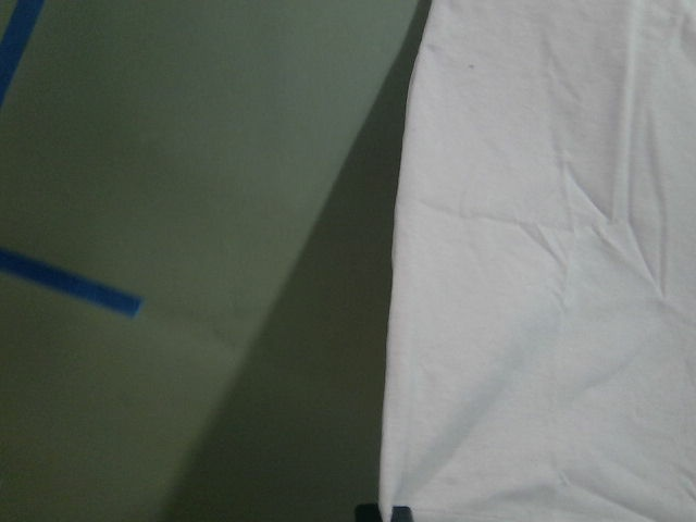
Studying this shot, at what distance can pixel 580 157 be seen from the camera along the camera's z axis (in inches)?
9.82

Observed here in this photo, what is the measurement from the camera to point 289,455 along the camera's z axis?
0.235 metres

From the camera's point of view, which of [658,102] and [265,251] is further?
[658,102]

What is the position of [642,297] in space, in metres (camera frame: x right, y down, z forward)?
(0.149, 0.017, 0.256)

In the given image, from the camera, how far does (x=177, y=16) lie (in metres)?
0.222

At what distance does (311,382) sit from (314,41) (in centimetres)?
15.6

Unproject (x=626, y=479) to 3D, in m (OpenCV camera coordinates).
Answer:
(0.141, 0.109, 0.256)

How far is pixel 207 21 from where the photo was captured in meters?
0.223

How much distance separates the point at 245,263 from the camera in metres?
0.229

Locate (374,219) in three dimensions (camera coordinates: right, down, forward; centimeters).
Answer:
(1.2, -2.1, 23.3)

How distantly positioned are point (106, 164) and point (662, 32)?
0.275 meters

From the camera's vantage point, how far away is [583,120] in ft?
0.816

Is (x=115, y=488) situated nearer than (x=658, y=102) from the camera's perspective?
Yes

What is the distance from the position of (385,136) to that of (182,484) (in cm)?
18.4

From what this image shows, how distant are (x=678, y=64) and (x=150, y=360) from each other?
29.3 cm

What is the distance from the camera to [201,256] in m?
0.226

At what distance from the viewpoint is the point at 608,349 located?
0.254 metres

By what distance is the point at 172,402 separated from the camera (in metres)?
0.226

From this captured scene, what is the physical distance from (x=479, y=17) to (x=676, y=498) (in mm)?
263

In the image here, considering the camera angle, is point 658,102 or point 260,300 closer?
point 260,300

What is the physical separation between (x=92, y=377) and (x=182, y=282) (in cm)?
5.7
